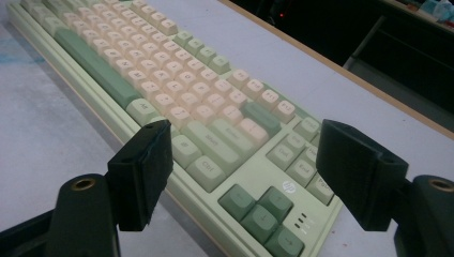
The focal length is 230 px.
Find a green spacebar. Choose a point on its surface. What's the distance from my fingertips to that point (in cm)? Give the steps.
Where the fingertips would meet: pixel (244, 142), depth ≈ 11.2 cm
Green spacebar: pixel (106, 76), depth ≈ 19.3 cm
Forward = object depth − fingertip depth = 19.3 − 11.2 = 8.1 cm
Right of the fingertips ≈ -10.9 cm
Down from the fingertips ≈ -5.0 cm
Straight-line distance = √(forward² + right² + down²) = √(8.1² + (-10.9)² + (-5.0)²) = 14.5 cm
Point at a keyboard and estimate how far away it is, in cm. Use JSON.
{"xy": [144, 72], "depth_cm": 21.5}
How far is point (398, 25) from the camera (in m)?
1.287
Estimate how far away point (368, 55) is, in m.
1.435
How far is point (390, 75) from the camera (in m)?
1.408
